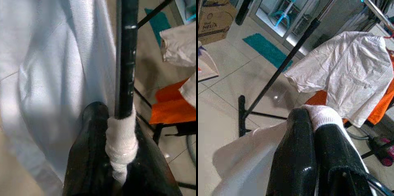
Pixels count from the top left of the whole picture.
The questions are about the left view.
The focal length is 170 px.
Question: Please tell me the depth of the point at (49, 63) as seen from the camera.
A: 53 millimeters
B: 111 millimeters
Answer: B: 111 millimeters

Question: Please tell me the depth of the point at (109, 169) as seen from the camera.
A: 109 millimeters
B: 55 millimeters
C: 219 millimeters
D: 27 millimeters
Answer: B: 55 millimeters

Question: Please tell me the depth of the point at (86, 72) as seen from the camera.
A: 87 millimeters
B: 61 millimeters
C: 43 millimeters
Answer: A: 87 millimeters

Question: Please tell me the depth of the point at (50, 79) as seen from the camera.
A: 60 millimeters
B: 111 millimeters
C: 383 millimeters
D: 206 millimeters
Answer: B: 111 millimeters

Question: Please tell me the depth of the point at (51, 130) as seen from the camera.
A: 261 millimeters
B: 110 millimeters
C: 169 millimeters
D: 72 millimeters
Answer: B: 110 millimeters

